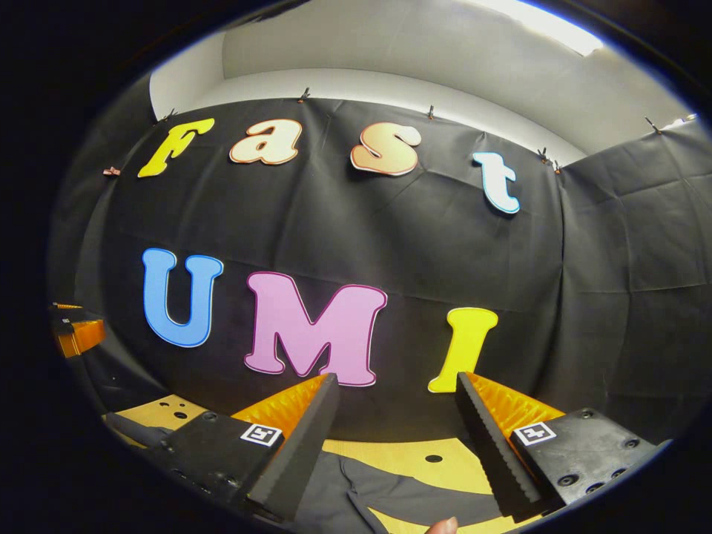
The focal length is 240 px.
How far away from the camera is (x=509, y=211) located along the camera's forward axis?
673 mm

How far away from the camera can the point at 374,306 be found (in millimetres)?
567

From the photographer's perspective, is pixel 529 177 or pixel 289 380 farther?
pixel 529 177

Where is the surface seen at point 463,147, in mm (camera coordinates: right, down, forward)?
(398, -540, 755)

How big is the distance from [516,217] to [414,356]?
2.104 ft

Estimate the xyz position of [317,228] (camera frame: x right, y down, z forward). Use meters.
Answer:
(-0.102, -0.112, 0.610)

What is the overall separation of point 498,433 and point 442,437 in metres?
0.816

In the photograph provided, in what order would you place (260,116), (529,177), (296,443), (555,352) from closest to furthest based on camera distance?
(296,443)
(555,352)
(260,116)
(529,177)

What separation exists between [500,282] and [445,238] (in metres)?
0.232

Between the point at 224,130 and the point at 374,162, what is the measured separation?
56.2 centimetres

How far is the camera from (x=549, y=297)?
0.608 m

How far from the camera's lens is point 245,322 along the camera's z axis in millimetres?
549

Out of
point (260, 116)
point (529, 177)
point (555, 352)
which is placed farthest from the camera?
point (529, 177)

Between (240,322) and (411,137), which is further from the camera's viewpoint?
(411,137)

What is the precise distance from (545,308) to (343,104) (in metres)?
1.158

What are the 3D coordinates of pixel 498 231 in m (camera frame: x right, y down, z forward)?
(0.449, -0.133, 0.654)

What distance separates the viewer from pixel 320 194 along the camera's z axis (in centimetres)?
63.5

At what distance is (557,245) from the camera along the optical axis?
0.665 metres

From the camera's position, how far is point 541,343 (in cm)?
57.4

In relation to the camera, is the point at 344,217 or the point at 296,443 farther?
the point at 344,217

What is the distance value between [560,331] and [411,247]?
0.608 metres

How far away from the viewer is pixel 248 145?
62.6 centimetres

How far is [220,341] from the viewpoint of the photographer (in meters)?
0.537
